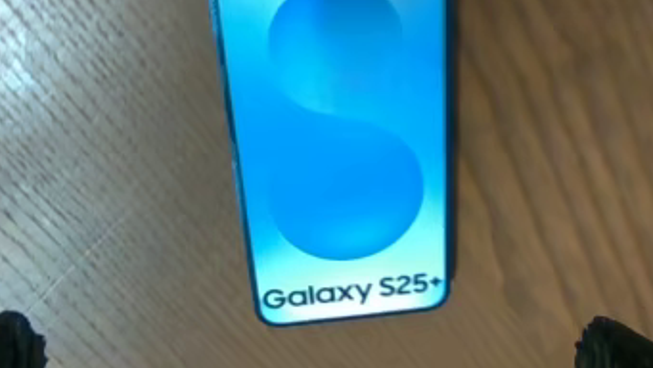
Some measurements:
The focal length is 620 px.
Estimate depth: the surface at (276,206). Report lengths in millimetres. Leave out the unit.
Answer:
219
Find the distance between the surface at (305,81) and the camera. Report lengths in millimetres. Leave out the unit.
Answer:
200
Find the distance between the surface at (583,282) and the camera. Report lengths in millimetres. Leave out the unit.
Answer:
262
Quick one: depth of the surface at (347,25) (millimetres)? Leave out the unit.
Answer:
194
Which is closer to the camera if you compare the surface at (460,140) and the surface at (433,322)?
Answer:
surface at (460,140)
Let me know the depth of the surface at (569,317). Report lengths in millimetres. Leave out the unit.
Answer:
268
